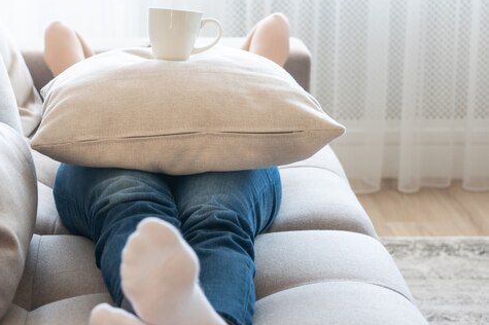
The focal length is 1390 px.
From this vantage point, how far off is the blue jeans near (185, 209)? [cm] 196.4
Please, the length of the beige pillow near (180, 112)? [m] 0.429
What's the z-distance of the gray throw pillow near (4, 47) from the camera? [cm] 249.4
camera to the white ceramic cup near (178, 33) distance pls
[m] 2.155
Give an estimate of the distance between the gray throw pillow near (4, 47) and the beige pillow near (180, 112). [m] 0.589
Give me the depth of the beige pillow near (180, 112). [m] 2.008
